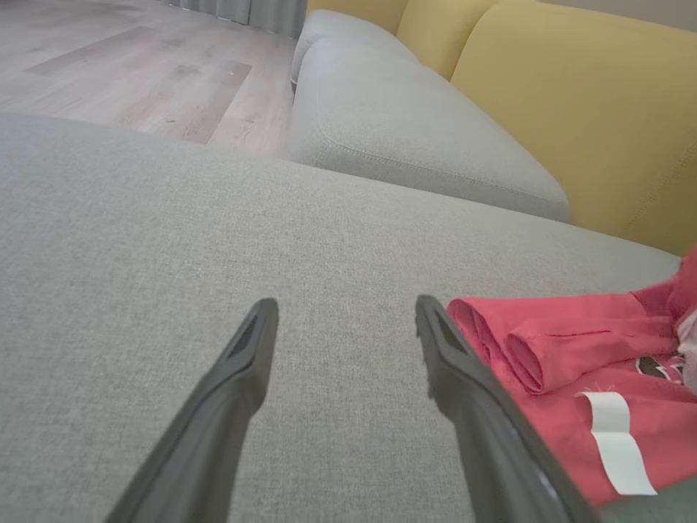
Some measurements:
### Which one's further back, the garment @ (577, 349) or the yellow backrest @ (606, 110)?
The yellow backrest

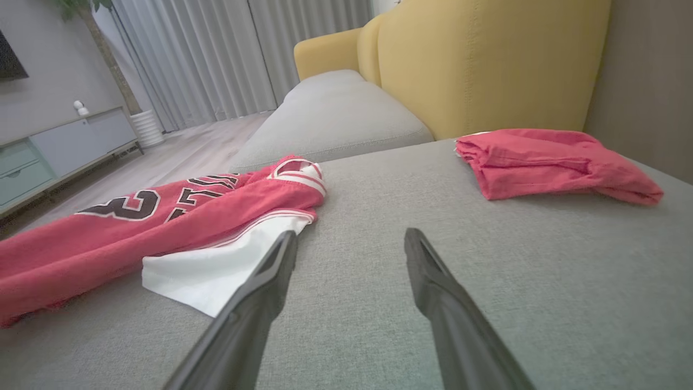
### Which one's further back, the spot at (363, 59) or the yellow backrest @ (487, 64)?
The spot at (363, 59)

